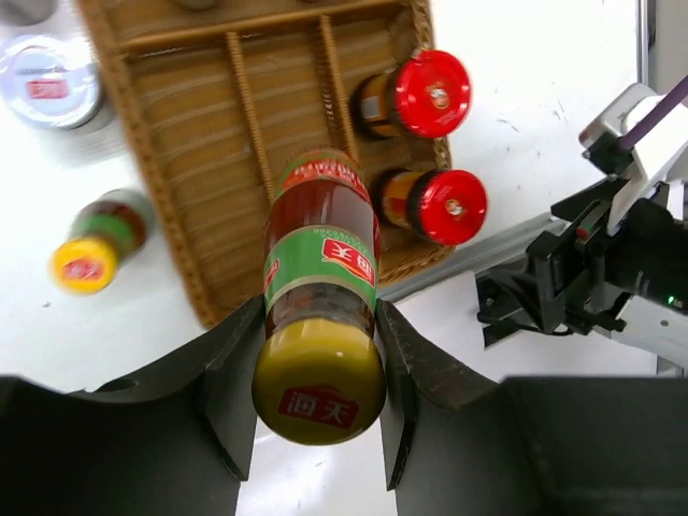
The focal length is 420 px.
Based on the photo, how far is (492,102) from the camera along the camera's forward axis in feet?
1.703

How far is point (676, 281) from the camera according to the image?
258 millimetres

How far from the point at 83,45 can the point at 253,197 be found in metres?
0.197

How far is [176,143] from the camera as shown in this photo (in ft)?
1.321

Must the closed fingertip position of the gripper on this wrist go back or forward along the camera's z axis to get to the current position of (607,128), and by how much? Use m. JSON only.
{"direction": "forward", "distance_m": 0.090}

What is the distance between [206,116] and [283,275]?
0.332m

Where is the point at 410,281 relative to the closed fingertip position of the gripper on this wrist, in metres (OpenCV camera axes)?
(0.101, 0.008, 0.393)

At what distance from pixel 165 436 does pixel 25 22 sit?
43.3cm

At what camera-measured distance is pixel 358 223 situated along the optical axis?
0.151 m

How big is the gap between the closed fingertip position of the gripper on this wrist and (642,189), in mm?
217

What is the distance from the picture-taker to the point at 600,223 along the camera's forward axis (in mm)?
275

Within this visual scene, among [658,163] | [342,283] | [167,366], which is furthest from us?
[658,163]

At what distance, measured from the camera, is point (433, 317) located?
0.566 meters

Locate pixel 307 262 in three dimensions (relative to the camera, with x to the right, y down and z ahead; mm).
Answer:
(-8, 0, 128)

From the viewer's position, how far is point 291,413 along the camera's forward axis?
4.09 inches

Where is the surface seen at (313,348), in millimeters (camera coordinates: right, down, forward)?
(-5, 20, 100)

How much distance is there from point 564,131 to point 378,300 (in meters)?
0.555

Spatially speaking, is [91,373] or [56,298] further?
[91,373]

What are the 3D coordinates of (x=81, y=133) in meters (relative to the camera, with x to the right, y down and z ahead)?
(-0.232, -0.117, 0.380)

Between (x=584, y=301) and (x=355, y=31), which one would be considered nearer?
(x=584, y=301)

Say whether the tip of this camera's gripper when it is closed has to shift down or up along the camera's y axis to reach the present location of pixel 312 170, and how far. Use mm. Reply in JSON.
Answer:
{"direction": "up", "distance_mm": 54}

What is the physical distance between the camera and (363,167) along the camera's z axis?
1.557ft

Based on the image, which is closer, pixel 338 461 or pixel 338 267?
pixel 338 267

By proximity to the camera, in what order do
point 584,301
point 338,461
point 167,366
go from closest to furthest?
point 167,366 < point 584,301 < point 338,461

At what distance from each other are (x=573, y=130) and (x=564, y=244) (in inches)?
14.99

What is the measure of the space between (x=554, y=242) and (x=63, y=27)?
42.9 cm

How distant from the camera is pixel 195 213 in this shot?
42.5 centimetres
